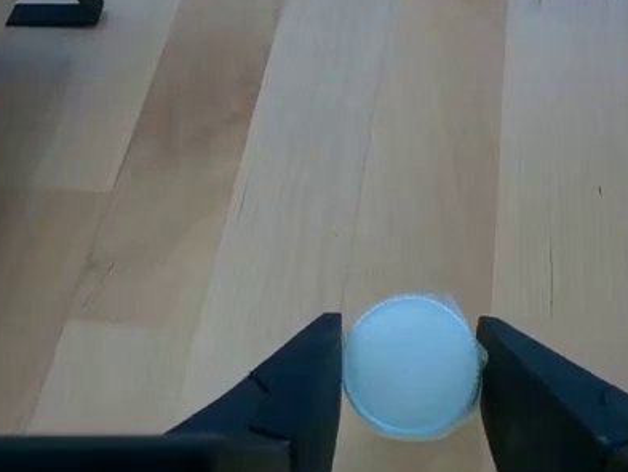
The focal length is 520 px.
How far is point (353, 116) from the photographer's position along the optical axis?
0.194 metres

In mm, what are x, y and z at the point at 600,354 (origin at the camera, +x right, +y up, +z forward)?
(84, -35, 143)

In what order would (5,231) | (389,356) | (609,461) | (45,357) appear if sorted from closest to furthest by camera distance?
1. (609,461)
2. (389,356)
3. (45,357)
4. (5,231)

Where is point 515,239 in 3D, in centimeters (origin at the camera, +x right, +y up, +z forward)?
(6.5, -0.1, 16.2)

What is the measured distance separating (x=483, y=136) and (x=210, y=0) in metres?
0.135

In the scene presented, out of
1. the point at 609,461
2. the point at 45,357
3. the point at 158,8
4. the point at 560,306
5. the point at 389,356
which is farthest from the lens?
the point at 158,8

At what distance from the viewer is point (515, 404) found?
7.8cm

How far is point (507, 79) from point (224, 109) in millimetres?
109

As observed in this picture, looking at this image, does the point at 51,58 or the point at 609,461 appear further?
the point at 51,58

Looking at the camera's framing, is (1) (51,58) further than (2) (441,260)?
Yes

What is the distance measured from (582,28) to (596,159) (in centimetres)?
5.8

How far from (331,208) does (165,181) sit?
0.065m

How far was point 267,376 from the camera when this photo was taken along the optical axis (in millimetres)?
74

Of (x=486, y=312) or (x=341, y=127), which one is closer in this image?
(x=486, y=312)

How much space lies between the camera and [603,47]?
0.184 meters

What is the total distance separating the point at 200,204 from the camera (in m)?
0.192

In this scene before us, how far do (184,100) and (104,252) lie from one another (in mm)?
67

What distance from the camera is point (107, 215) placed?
0.649 feet

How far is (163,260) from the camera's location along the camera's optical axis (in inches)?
7.32

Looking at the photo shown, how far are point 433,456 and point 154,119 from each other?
6.34 inches

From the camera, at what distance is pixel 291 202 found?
185mm

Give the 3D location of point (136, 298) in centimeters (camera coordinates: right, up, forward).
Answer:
(-6.0, -2.1, 18.2)

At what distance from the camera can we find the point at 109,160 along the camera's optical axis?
0.683 feet
